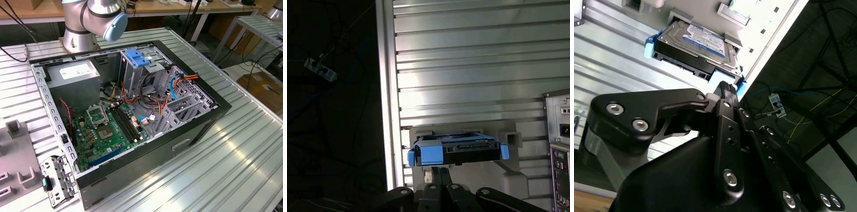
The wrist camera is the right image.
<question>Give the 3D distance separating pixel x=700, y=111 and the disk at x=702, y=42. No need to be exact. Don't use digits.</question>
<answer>six inches</answer>
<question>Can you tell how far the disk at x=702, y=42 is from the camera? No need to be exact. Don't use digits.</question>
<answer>nine inches</answer>
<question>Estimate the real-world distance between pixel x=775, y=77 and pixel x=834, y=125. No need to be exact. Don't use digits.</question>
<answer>twenty-nine inches</answer>
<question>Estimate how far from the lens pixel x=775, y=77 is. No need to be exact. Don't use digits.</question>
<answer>fifty inches</answer>
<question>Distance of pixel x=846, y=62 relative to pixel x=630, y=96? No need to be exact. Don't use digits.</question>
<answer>fifty-nine inches</answer>
